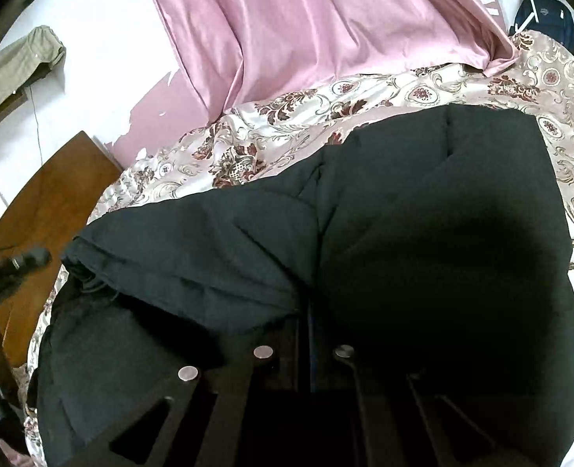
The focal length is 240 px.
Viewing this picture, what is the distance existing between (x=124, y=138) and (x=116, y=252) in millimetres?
1372

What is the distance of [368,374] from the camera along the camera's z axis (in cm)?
6.2

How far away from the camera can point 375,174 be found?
12.3cm

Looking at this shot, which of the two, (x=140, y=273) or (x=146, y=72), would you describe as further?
(x=146, y=72)

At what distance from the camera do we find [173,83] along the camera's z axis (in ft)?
2.754

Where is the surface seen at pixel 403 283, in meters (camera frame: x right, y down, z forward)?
(0.050, 0.021, 0.096)

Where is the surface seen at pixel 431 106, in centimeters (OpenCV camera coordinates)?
(28.2, -25.7, 37.0)

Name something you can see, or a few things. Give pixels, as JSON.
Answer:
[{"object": "wooden board", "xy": [42, 213]}, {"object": "jacket", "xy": [434, 233]}]

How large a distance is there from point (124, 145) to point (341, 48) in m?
1.258

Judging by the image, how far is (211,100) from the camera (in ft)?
2.521

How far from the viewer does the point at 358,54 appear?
1.943ft

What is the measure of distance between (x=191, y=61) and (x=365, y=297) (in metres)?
0.894

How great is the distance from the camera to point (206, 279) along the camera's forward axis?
125 mm

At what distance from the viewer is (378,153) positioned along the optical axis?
125 millimetres

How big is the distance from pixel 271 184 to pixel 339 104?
0.456 m

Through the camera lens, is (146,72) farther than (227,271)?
Yes

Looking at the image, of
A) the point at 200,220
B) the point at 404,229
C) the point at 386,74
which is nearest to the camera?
the point at 404,229

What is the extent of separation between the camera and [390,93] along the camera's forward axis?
0.434 metres
